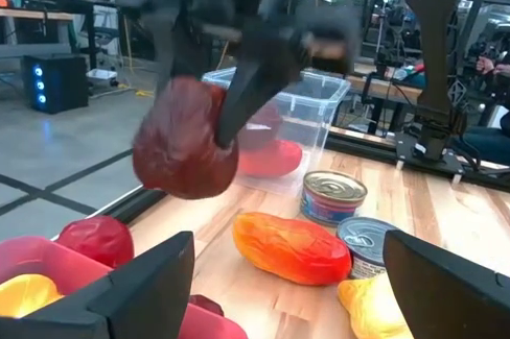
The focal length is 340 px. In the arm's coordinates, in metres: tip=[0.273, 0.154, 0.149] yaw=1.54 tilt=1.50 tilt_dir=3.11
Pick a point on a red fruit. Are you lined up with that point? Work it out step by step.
Red fruit: pixel (182, 166)
Spot straight below the gripper: below the image
Offset right in the image ≈ -0.060 m
Offset up in the image ≈ 0.105 m
Image right, in the arm's axes = (cos(yaw), sin(yaw)) = (cos(1.54), sin(1.54)) = (0.031, 1.000)
Image up, in the arm's axes = (-sin(yaw), cos(yaw)) = (-1.000, 0.031)
Move = offset right × image right + offset up × image up = -0.060 × (0.031, 1.000) + 0.105 × (-1.000, 0.031) = (-0.107, -0.057) m
New position = tip + move = (0.273, 0.154) + (-0.107, -0.057) = (0.166, 0.097) m
Length of the move = √((-0.107)² + (-0.057)²) = 0.121 m
Lined up (within 0.02 m)? 0.121 ≥ 0.02, so no
